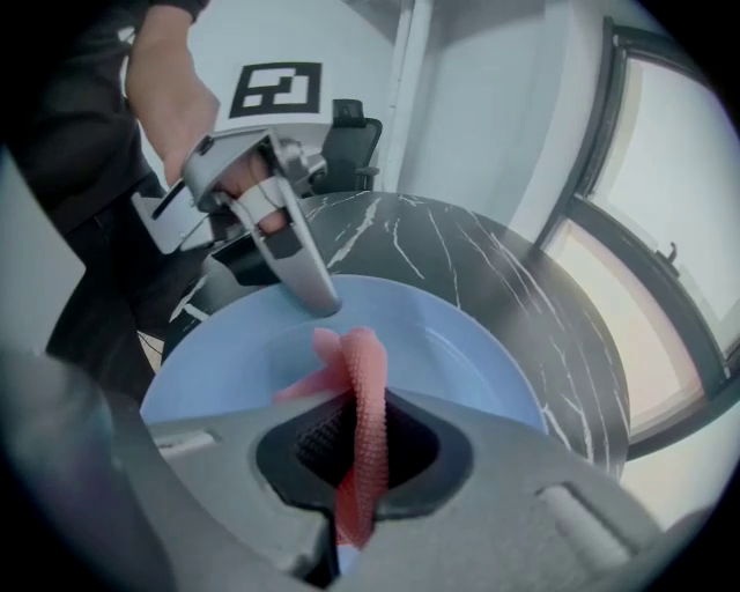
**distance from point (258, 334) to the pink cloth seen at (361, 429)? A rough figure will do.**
101 mm.

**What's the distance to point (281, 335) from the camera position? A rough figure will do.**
128 mm.

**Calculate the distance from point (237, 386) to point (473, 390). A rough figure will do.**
171 mm.

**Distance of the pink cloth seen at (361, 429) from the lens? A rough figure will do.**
71 mm.

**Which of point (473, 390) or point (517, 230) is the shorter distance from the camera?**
Point (473, 390).

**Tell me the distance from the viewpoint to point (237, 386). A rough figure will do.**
98 mm.

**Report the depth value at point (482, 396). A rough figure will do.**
104 mm.

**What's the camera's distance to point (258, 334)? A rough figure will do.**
119 mm.

